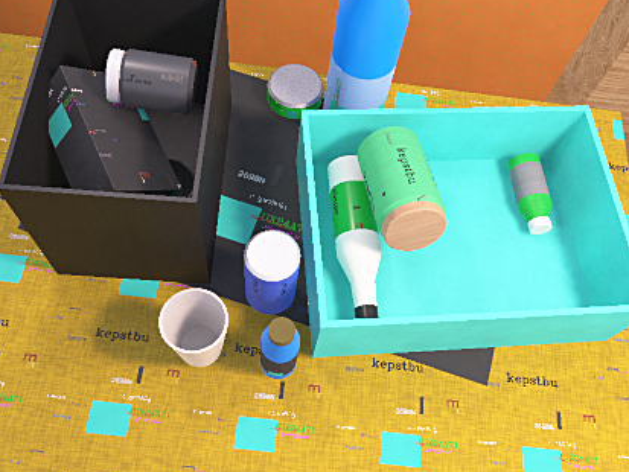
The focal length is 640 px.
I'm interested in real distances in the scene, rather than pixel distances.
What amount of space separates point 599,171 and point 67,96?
67.6 cm

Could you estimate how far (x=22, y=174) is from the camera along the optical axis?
27.21 inches

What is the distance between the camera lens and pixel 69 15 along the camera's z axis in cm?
80.6

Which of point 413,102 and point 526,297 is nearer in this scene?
point 526,297

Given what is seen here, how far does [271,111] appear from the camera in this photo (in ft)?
3.23

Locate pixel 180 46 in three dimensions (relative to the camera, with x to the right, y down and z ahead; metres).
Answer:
(-0.182, -0.257, 0.871)

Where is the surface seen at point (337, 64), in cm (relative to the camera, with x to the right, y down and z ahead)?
(3.0, -22.3, 83.4)

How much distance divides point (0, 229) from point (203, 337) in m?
0.32

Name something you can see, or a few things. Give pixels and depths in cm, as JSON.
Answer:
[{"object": "box", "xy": [104, 139], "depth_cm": 72.1}, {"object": "can", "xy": [271, 271], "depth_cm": 73.3}, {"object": "bottle", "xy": [279, 347], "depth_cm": 70.7}]

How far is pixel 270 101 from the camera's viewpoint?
0.97 meters

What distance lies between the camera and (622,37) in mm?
1813

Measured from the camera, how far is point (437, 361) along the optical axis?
828mm

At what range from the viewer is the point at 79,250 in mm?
769

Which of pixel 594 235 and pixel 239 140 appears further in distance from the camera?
pixel 239 140

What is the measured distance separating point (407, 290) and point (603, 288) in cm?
26.0

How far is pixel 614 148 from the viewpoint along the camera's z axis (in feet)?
3.31

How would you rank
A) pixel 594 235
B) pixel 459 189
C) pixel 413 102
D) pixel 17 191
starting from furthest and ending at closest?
pixel 413 102 → pixel 459 189 → pixel 594 235 → pixel 17 191

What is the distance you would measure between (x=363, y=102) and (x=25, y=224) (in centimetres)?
45.3
